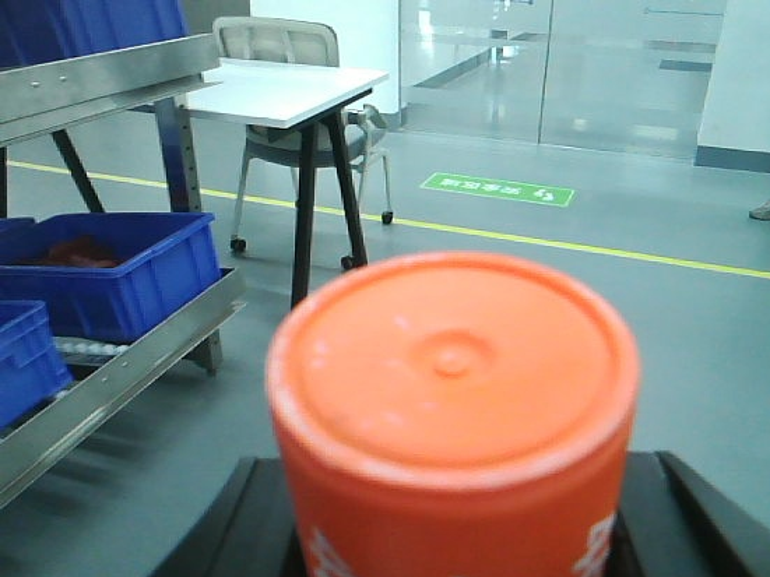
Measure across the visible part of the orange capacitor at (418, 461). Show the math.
Actual span ≈ 3.9 cm
Edge pixels: (284, 461), (625, 461)
Apparent span = 625 − 284 = 341 px
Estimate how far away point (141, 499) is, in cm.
151.7
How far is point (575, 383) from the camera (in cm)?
7.9
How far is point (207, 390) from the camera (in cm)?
187.1
